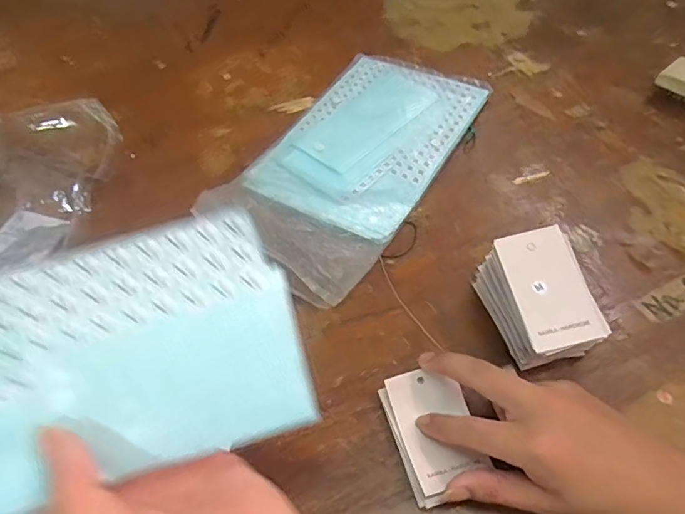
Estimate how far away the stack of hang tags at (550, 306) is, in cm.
34.3
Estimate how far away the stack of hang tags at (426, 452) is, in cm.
31.7
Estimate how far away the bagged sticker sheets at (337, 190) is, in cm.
47.3
